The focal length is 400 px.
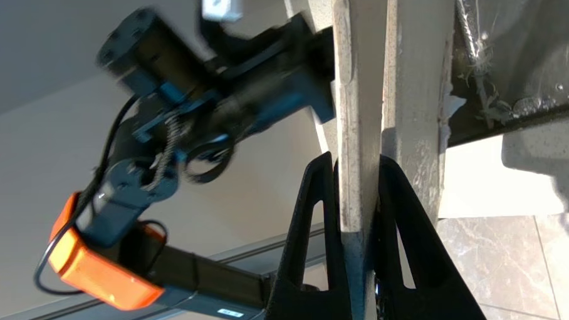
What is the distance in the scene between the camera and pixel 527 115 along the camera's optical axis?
616 mm

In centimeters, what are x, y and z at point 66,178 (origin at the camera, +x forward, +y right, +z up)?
(66.8, -34.7, -3.1)

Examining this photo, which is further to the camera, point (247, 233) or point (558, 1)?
point (247, 233)

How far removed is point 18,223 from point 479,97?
78.3 cm

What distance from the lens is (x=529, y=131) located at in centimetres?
43.8

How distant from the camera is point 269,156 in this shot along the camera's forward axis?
83.8cm

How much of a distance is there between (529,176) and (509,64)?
27.6 cm

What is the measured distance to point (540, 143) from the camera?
427mm

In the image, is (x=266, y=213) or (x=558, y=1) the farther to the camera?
(x=266, y=213)

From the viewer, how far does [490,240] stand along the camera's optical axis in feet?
5.175

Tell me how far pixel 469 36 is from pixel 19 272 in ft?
2.724

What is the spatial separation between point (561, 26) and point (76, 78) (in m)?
0.747

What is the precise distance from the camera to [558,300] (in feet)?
4.267

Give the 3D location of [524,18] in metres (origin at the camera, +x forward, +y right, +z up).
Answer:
(0.599, 0.368, 0.217)

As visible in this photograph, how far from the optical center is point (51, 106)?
67.3 centimetres

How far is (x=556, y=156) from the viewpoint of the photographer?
1.341ft

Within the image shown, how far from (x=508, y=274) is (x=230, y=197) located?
4.161ft

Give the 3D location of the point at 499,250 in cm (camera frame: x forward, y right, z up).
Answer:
(153.3, 85.9, -36.2)

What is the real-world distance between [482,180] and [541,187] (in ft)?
0.283

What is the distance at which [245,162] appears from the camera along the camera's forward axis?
32.16 inches
